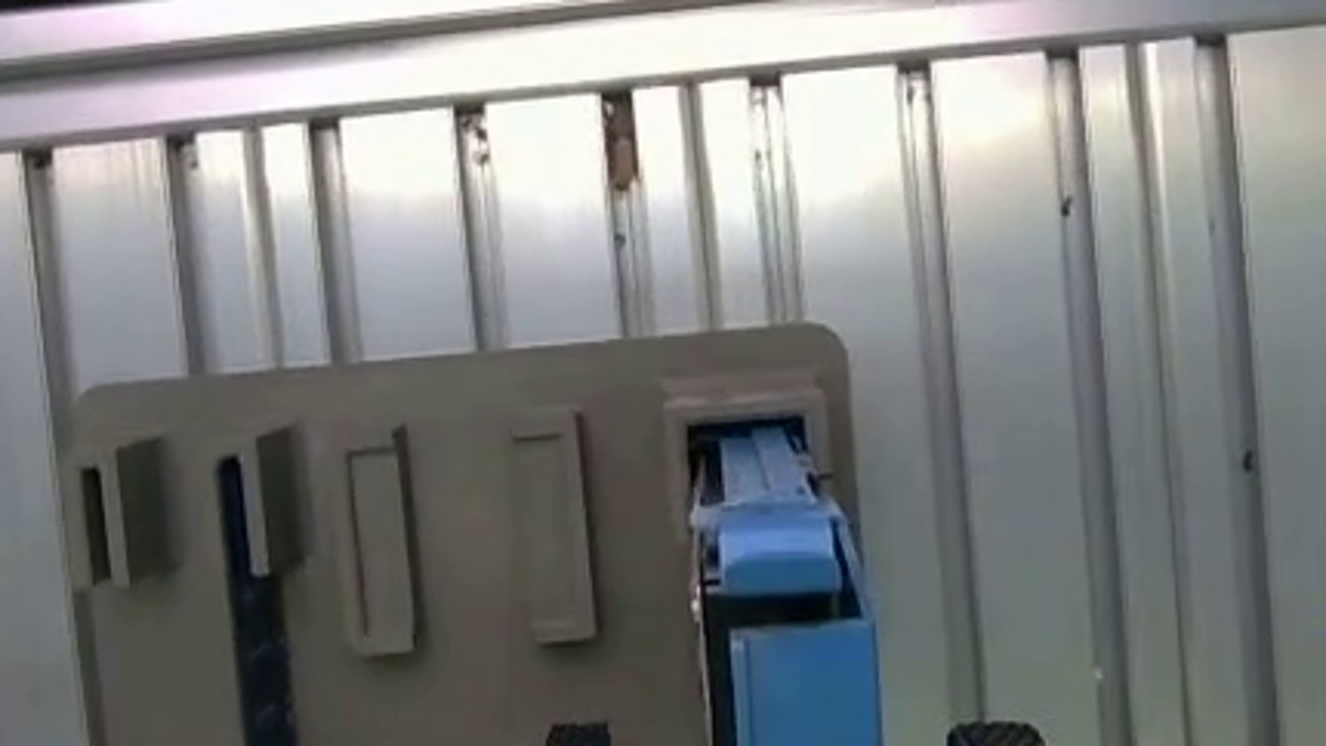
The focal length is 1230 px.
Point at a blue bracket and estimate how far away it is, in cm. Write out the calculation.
Location: (778, 537)
Endpoints: (733, 629), (866, 606)
Apparent size = sqrt((866 - 733)**2 + (629 - 606)**2) = 135 px
Actual size ~ 1.9 cm
Distance from the camera = focal length * actual size / apparent size = 1230 * 1.9 / 135 = 17.3 cm
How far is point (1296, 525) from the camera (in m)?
0.33
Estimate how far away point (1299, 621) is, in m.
0.33
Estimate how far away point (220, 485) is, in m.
0.30
